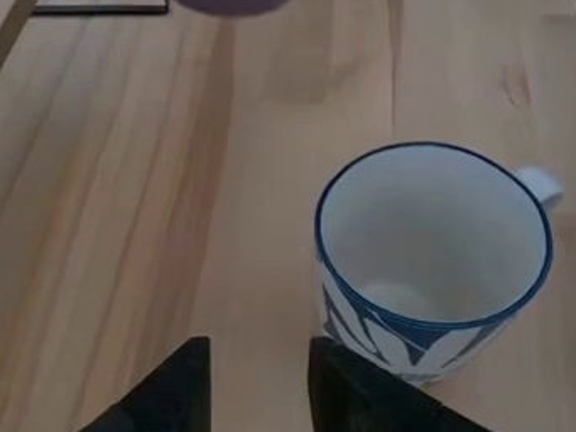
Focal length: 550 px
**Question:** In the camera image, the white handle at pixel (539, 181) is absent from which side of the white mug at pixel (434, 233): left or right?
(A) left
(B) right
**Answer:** A

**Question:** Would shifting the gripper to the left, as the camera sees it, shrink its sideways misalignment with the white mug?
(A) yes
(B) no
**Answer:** B

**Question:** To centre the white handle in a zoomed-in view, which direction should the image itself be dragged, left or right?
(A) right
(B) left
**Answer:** B

